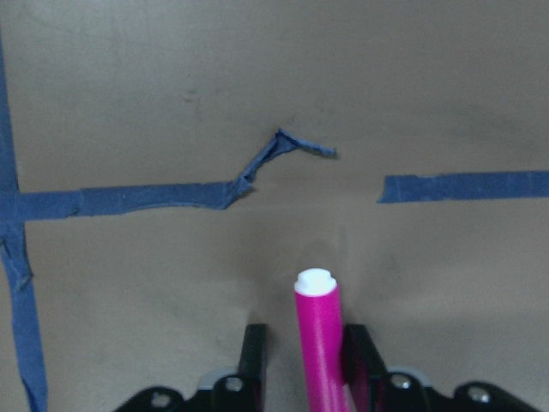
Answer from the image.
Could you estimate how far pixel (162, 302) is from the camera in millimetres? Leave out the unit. 149
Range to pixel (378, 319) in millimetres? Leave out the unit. 153
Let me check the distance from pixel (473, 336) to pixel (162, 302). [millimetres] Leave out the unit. 121
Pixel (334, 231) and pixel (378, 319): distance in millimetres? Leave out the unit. 39
